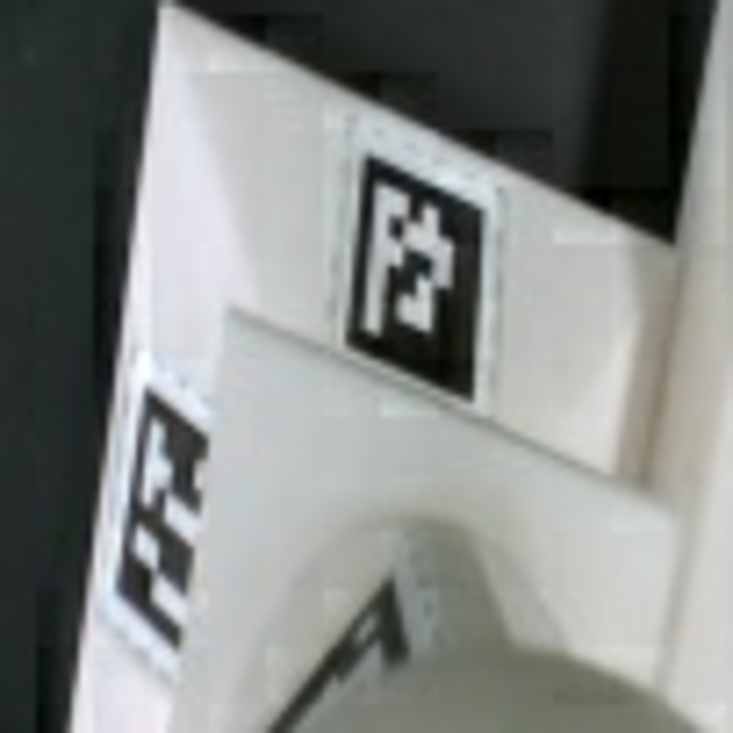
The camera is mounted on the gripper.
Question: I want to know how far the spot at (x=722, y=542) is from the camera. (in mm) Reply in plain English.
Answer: The z-distance from the camera to the spot at (x=722, y=542) is 166 millimetres.

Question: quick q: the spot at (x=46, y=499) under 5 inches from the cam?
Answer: nope

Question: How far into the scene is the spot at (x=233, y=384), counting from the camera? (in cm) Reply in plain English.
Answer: Seen from the camera, the spot at (x=233, y=384) lies at a depth of 12.7 centimetres.

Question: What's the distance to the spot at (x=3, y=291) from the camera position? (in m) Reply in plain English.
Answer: From where the picture was taken, the spot at (x=3, y=291) is about 0.184 metres away.

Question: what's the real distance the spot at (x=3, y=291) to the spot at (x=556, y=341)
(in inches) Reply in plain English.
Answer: A string stretched from the spot at (x=3, y=291) to the spot at (x=556, y=341) would measure 3.5 inches.

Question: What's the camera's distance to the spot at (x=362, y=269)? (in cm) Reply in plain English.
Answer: The camera sees the spot at (x=362, y=269) at a depth of 17.1 centimetres.

